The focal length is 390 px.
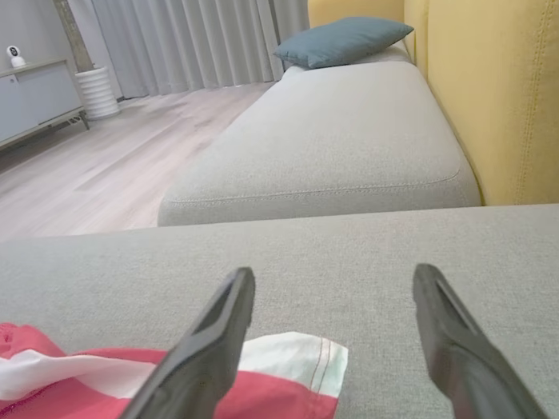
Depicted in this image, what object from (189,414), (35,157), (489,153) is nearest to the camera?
(189,414)

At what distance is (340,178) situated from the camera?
63.3cm

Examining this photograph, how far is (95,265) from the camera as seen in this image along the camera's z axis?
0.46 meters

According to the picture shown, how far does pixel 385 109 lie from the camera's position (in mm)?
877

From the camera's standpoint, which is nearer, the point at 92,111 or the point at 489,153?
the point at 489,153

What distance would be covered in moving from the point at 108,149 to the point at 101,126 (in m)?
0.77

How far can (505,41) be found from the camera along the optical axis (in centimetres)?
49.9

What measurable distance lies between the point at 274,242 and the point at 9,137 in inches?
105.44

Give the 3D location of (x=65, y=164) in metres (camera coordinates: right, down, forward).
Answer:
(-1.198, -0.247, 2.397)

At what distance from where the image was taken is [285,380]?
0.20 m

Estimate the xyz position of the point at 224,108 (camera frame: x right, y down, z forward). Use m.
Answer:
(-0.395, -0.736, 3.049)

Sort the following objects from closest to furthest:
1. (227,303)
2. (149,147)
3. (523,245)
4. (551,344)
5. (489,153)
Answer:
1. (227,303)
2. (551,344)
3. (523,245)
4. (489,153)
5. (149,147)

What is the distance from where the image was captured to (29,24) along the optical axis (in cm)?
317.8

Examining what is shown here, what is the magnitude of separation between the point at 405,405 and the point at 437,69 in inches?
43.85

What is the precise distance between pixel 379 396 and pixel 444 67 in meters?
0.98

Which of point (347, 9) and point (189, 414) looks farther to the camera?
point (347, 9)

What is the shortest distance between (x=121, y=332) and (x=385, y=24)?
169.0 cm

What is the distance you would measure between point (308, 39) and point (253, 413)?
1740 millimetres

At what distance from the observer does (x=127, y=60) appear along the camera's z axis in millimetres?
4045

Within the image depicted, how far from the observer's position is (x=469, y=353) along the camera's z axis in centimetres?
7.0

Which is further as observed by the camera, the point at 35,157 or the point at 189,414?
the point at 35,157

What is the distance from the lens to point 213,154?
0.81 metres

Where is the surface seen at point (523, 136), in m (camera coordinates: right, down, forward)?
(0.320, -0.098, 0.491)
